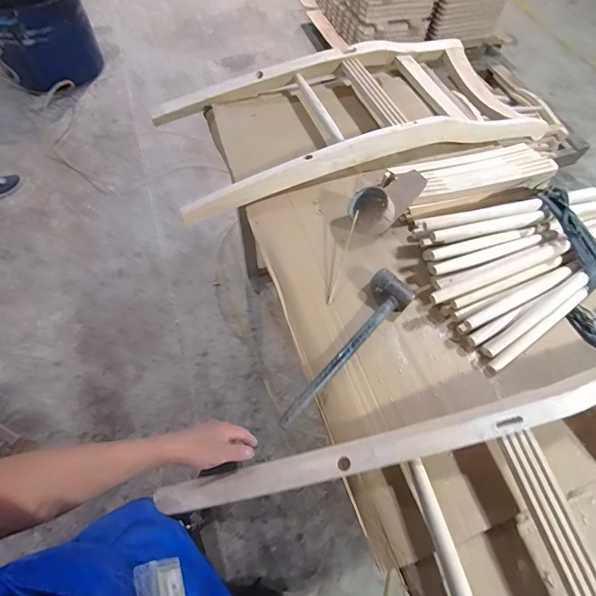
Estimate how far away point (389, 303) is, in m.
0.585
